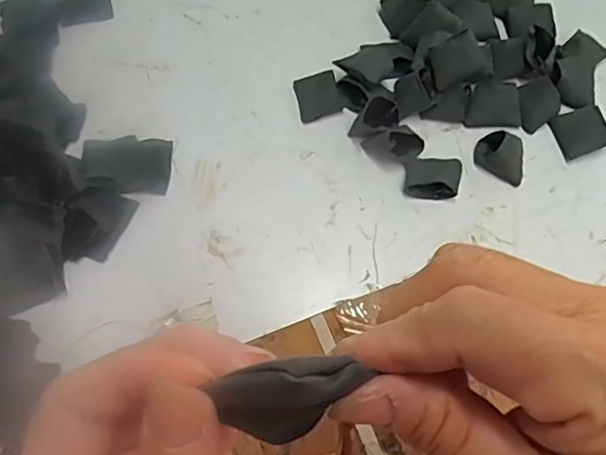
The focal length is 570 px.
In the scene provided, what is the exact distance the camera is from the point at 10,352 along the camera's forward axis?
14.87 inches

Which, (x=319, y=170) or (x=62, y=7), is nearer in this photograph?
(x=319, y=170)

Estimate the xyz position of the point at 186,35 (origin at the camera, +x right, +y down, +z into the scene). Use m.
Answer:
(-0.106, -0.175, 0.518)

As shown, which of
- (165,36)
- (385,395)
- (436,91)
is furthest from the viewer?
(165,36)

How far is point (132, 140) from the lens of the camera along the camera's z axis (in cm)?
44.5

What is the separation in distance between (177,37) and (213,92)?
0.074 m

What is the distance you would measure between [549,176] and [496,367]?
1.176 ft

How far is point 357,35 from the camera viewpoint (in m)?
0.515

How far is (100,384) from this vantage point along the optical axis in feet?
0.455

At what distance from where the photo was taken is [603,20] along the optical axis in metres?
0.514

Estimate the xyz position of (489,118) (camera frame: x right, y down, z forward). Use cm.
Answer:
(15.1, -8.8, 45.9)

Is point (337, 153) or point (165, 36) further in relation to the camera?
point (165, 36)

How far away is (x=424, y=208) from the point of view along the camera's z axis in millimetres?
434

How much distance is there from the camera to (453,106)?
0.465 meters

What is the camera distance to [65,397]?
0.140 meters

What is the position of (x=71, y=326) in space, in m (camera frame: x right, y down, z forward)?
(-0.161, 0.069, 0.395)

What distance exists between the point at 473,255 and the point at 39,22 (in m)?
0.508

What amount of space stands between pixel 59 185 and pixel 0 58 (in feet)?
0.509

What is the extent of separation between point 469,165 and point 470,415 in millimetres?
338

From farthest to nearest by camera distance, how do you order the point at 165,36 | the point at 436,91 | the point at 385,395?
the point at 165,36, the point at 436,91, the point at 385,395

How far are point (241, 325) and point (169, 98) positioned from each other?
0.703 ft

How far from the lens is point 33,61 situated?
0.493 meters

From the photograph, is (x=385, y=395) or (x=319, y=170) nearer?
(x=385, y=395)
